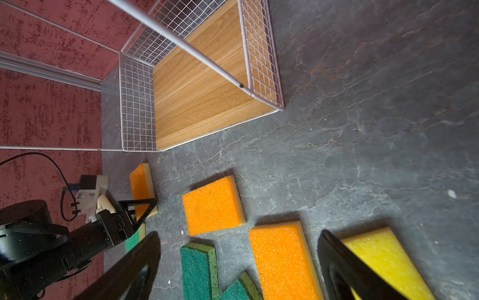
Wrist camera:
**To slide the rectangular orange foam sponge located at (213, 207) toward the rectangular yellow foam sponge located at (376, 247), which way do I push it, right or left, from the camera's view?**
right

**To set a sponge in the same half of the image as the rectangular yellow foam sponge located at (376, 247), should the robot put it in the right or left half?**
right

